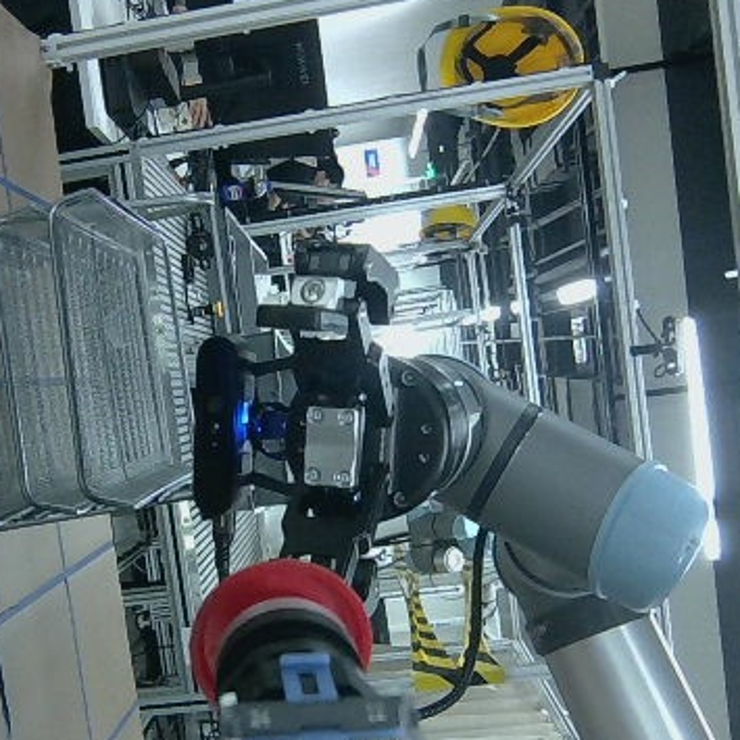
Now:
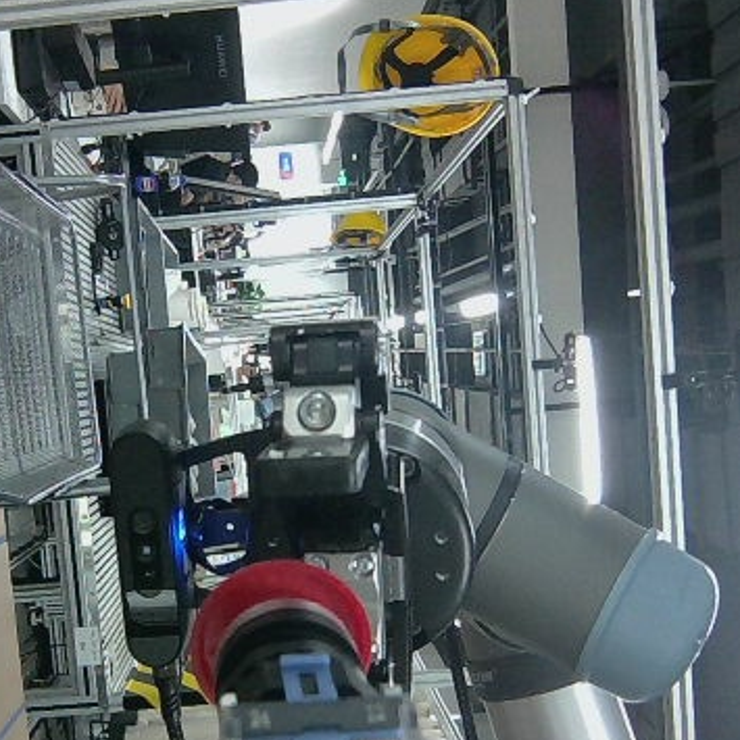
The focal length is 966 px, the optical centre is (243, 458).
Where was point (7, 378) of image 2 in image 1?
[109, 390]
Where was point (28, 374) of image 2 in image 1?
[128, 385]
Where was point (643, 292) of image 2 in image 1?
out of view
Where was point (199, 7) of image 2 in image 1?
[278, 22]
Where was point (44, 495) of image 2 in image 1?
[148, 500]
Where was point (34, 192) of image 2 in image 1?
[128, 215]
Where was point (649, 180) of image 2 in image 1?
out of view
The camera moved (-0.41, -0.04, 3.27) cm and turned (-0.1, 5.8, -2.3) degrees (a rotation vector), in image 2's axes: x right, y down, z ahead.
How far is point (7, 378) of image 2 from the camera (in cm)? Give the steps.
In image 1: (109, 390)
Lens distortion: small
Corrected for the turn = (109, 390) rotated by (0.1, -5.8, 2.3) degrees = (11, 380)
Disparity in x = 11 - 7 = 4 px, too small to triangulate
Estimated depth: about 81.9 cm
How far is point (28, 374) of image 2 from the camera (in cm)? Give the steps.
In image 1: (128, 385)
Lens distortion: small
Corrected for the turn = (128, 385) rotated by (0.1, -5.8, 2.3) degrees = (30, 375)
Disparity in x = 30 - 28 = 2 px, too small to triangulate
Estimated depth: about 88.4 cm
